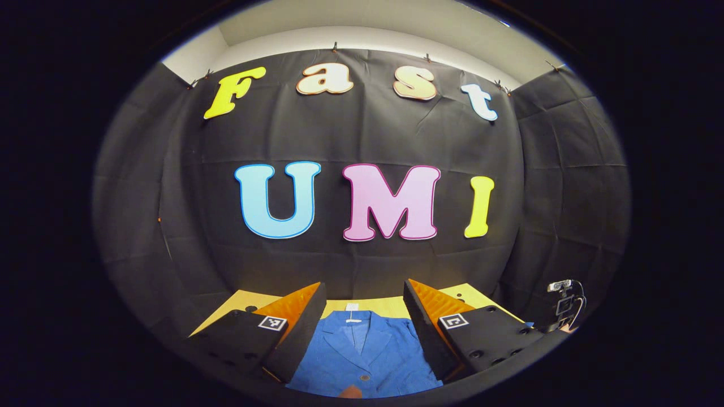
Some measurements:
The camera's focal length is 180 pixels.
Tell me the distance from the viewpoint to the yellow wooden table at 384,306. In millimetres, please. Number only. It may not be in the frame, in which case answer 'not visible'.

623

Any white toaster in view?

no

